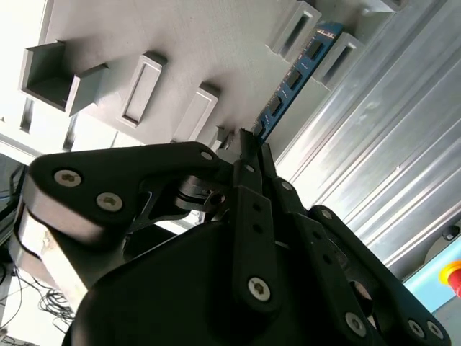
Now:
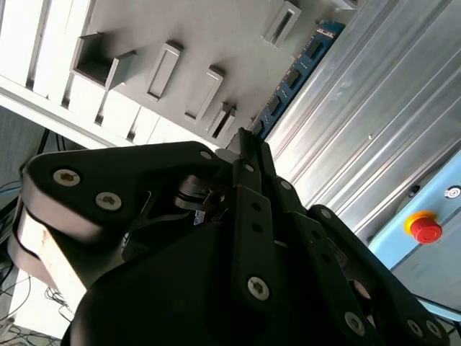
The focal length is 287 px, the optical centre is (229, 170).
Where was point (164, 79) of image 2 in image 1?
[144, 100]
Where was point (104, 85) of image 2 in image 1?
[63, 109]
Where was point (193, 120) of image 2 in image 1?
hidden
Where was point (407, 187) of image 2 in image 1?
[440, 225]
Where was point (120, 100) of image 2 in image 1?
[92, 123]
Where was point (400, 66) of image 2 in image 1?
[442, 83]
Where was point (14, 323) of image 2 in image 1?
[7, 334]
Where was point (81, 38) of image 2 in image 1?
[29, 50]
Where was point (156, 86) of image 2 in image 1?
[134, 108]
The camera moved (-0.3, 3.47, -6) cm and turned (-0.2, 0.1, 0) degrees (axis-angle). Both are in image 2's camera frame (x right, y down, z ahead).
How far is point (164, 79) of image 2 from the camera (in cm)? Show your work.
Same point in image 1: (144, 100)
Lens distortion: small
With the camera's turn undone = (144, 100) rotated by (0.2, -0.1, 0) degrees = (143, 99)
Shift in x = 143 - 164 = -21 px
Pixels from centre = 143 - 229 = -86 px
Depth = (focal length * move right - pixels from centre * move ahead) / shift = (287 * (-0.3) - (-86) * (-6)) / (-21) = (-86.1 - 516) / (-21) = -602.1 / (-21) = 28.7 cm
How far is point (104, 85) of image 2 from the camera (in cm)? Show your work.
Same point in image 1: (63, 109)
Lens distortion: small
With the camera's turn undone = (63, 109) rotated by (0.2, -0.1, 0) degrees = (62, 108)
Shift in x = 62 - 104 = -42 px
Pixels from centre = 62 - 229 = -167 px
Depth = (focal length * move right - pixels from centre * move ahead) / shift = (287 * (-0.3) - (-167) * (-6)) / (-42) = (-86.1 - 1002) / (-42) = -1088.1 / (-42) = 25.9 cm
